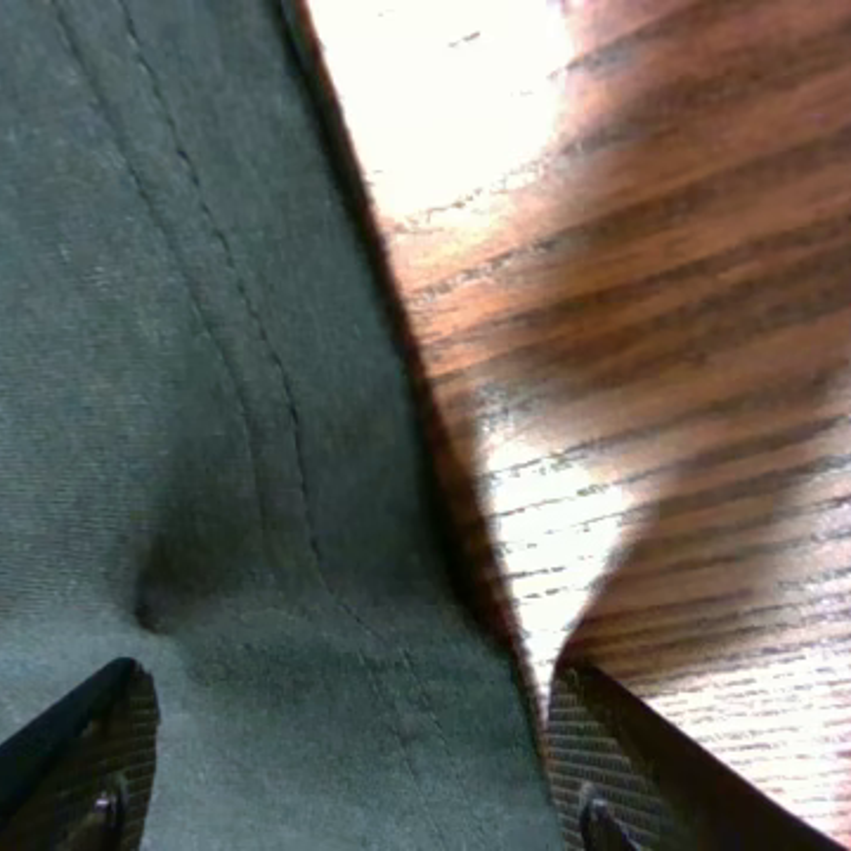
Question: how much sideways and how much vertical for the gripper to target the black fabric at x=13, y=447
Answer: left: 4.1 cm, up: 3.0 cm

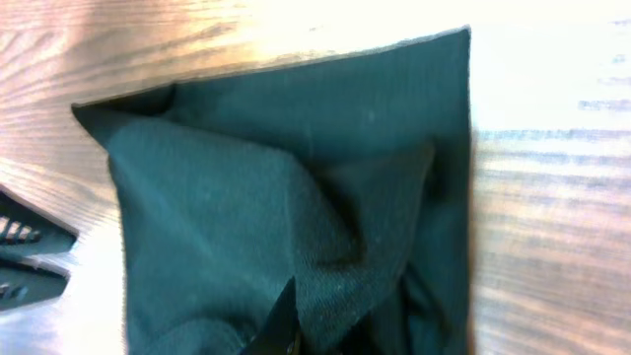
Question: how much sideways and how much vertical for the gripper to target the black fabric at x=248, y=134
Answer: left: 3.9 cm, up: 1.4 cm

